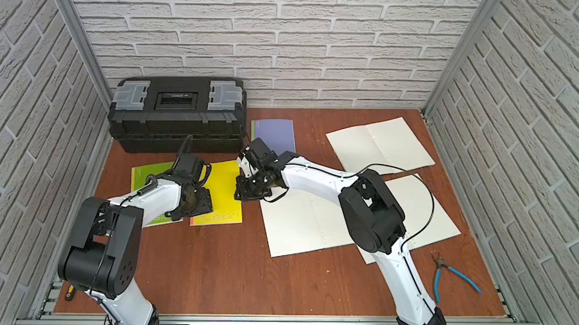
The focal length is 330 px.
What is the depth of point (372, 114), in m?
1.223
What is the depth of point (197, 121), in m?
0.968
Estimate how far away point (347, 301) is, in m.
0.818
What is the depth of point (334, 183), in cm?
62.9
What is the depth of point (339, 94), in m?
1.229
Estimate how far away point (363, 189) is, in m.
0.634
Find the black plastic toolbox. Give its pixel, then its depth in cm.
(152, 114), 97.1 cm
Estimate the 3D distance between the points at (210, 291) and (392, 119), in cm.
84.7
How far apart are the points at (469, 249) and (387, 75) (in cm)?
60.0
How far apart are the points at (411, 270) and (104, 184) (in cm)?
87.0
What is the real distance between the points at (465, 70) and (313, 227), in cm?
70.8
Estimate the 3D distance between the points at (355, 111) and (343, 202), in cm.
72.6
